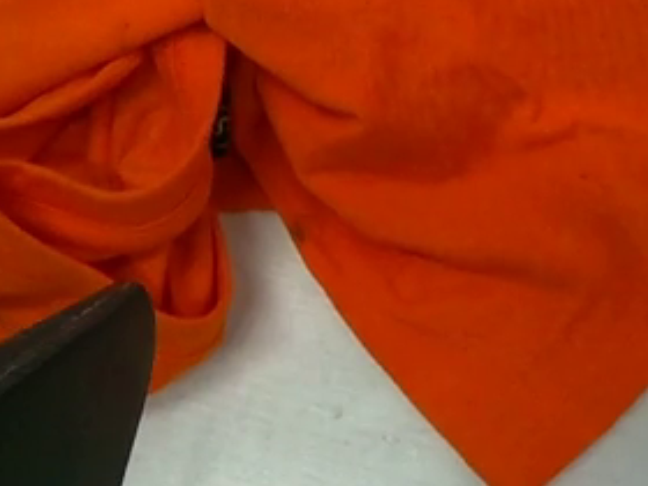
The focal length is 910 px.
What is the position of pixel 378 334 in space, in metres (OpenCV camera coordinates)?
(0.018, 0.028, 0.288)

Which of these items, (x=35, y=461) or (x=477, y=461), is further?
(x=477, y=461)

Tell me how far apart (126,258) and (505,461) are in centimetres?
12.8

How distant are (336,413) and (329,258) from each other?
0.049m

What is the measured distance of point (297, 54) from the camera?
25.3cm

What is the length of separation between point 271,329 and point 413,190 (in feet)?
0.213

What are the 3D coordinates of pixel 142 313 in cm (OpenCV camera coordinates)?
(-2.9, 1.1, 15.3)

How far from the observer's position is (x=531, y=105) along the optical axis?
283 mm

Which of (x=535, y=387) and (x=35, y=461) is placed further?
(x=535, y=387)

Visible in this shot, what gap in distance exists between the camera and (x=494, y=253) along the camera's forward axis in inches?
11.04

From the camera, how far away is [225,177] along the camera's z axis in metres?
0.303

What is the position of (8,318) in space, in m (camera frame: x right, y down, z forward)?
(-0.093, 0.022, 0.284)

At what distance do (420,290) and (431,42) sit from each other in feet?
0.253

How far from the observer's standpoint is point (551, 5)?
10.77 inches

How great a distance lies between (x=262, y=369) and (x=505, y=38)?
0.428 ft

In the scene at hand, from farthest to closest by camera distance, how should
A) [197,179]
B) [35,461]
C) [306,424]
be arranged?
1. [306,424]
2. [197,179]
3. [35,461]

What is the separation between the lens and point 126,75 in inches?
10.56

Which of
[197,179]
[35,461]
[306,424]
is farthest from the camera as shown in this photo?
[306,424]

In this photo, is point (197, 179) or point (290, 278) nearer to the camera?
point (197, 179)

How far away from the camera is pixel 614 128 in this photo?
27.8 centimetres

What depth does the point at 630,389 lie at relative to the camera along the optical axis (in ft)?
0.878

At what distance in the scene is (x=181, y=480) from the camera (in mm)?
303

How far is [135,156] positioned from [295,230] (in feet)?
0.180
